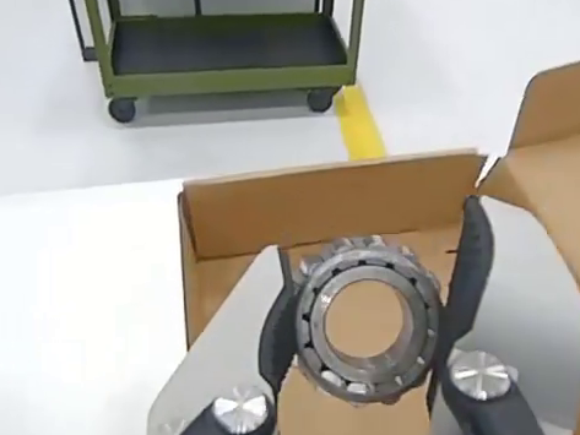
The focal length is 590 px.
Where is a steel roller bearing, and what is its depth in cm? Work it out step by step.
Position in the image: (363, 379)
Opposite edges: (368, 237), (368, 402)
Span in pixels = 402 - 237 = 165 px
True span: about 3.4 cm
Depth = focal length * true span / span in pixels = 590 * 3.4 / 165 = 12.2 cm
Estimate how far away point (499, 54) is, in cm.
182.7
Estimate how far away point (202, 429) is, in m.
0.08
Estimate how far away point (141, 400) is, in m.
0.35
